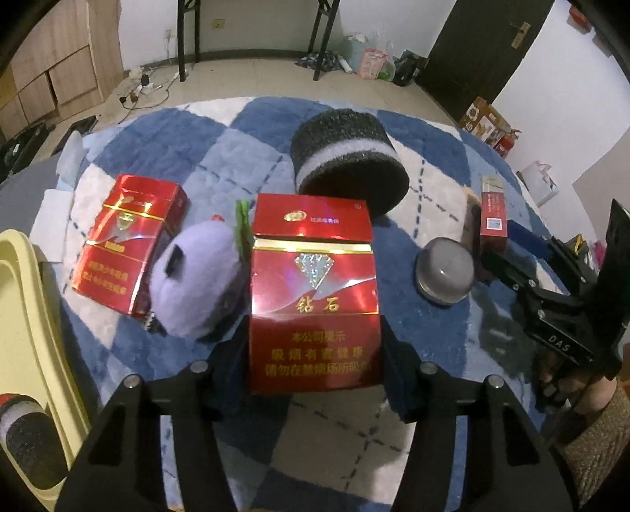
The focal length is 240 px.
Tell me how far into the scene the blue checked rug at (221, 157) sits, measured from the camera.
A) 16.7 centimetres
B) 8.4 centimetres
A) 16.7 centimetres
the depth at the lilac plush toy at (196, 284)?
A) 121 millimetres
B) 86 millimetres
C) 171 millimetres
B) 86 millimetres
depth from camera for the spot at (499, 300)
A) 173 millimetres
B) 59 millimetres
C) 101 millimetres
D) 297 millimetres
A) 173 millimetres
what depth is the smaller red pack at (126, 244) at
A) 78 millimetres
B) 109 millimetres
B) 109 millimetres
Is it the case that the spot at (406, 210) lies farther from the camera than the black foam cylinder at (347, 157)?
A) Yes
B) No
A) Yes
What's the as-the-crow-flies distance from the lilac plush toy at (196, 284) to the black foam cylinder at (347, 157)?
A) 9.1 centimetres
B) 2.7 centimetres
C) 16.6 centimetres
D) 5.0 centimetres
A) 9.1 centimetres
